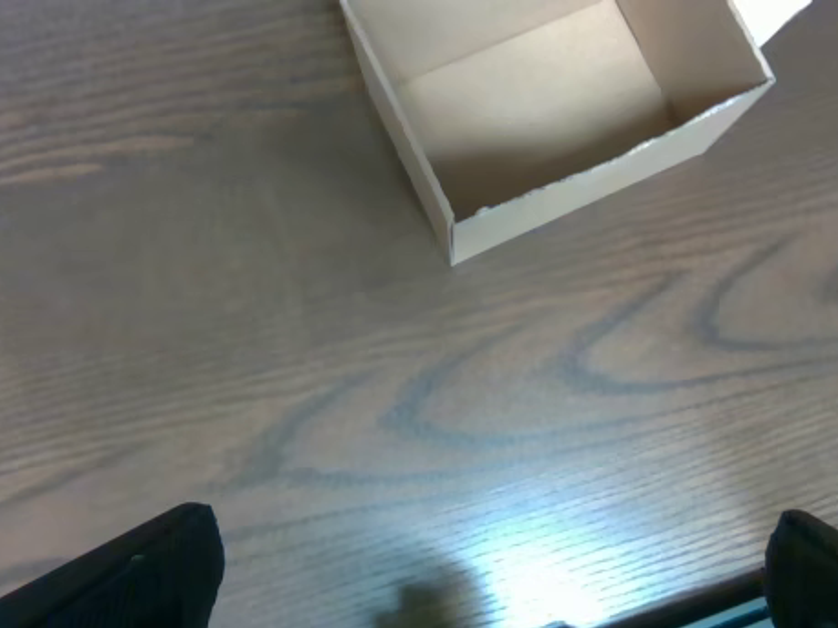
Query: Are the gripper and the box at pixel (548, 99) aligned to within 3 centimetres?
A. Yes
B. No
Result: B
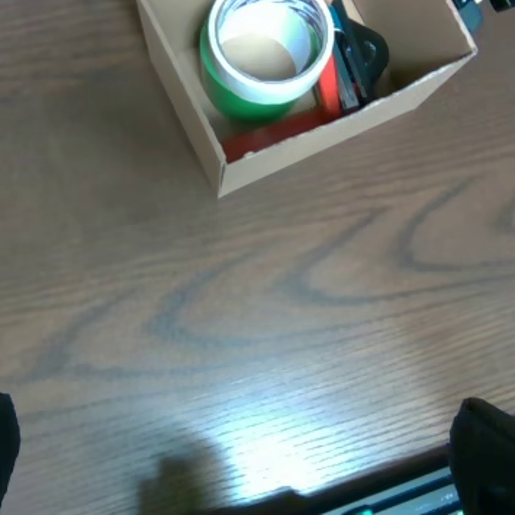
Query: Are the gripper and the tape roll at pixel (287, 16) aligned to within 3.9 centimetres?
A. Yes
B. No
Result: B
